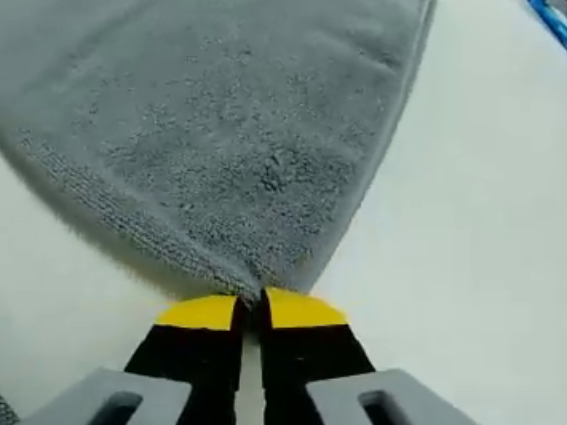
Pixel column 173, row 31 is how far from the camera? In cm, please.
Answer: I'd say 16.9 cm.
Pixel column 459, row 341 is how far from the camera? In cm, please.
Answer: I'd say 14.4 cm.
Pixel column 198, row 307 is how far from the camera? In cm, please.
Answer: I'd say 10.1 cm.
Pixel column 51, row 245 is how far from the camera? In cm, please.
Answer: I'd say 11.8 cm.
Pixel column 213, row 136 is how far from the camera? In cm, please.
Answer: I'd say 14.9 cm.
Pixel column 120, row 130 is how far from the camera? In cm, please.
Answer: I'd say 13.9 cm.
